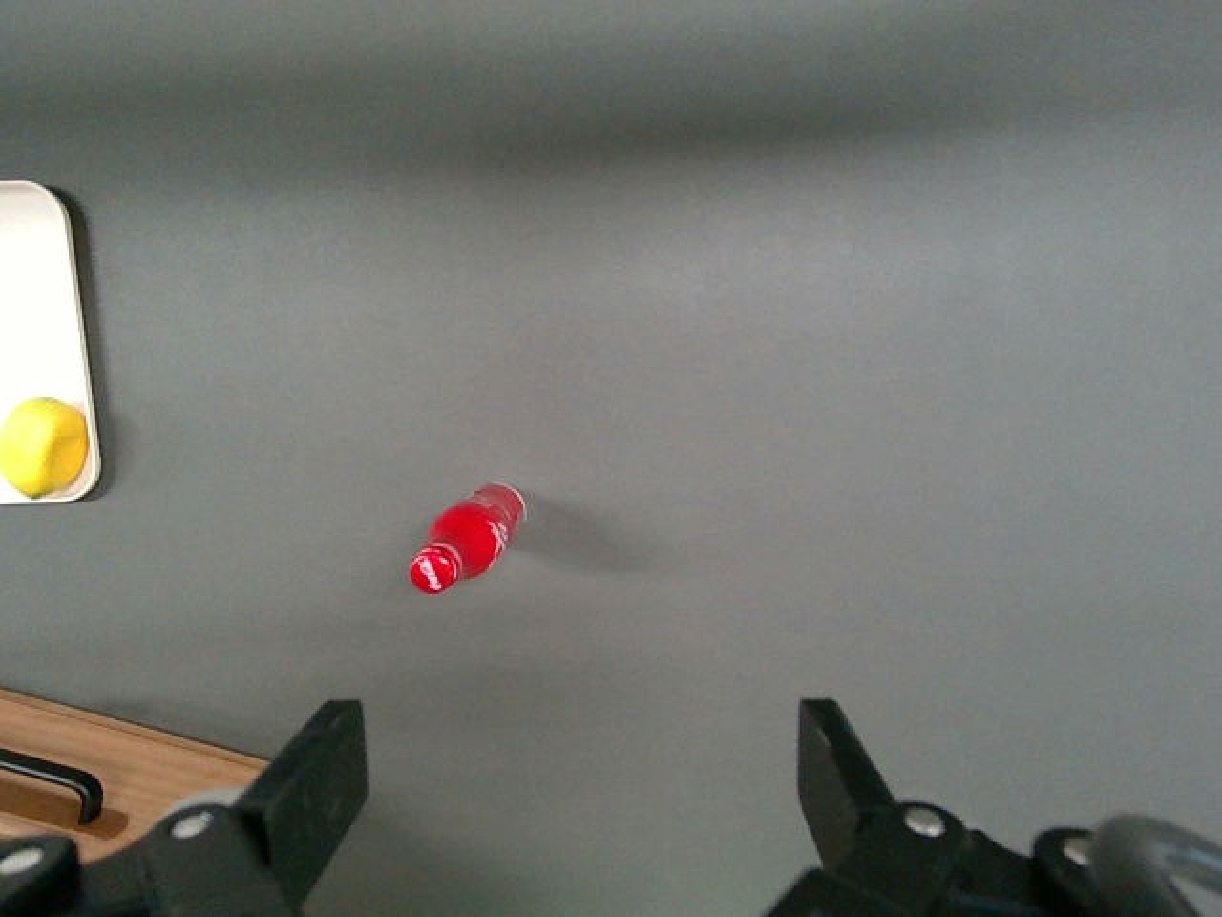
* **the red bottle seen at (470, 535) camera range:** 51.0 cm
